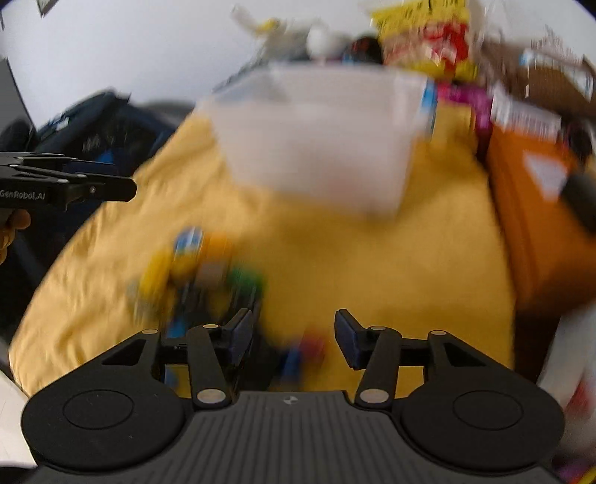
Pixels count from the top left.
Question: Given the blue latch seen at (430, 102) and pixel (421, 223), return the one closer to the camera. Format: JSON
Answer: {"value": "blue latch seen at (430, 102)"}

Question: Going by depth from the camera, is pixel (374, 167) the nearer one relative to pixel (128, 166)? Format: JSON
Answer: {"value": true}

Question: How far from the camera would you say the orange carton seen at (528, 209) is (inches)? Format: JSON
Answer: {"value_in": 9.1}

Question: Okay, pixel (213, 252) versus pixel (221, 45): which one's closer to the camera? Format: JSON
Answer: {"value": "pixel (213, 252)"}

Question: What depth would a depth sensor at the camera report for pixel (268, 270) (inches)? Format: JSON
Answer: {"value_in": 11.7}

Question: What's the camera's distance to pixel (202, 75) (inches)? Format: JSON
Answer: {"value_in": 31.8}

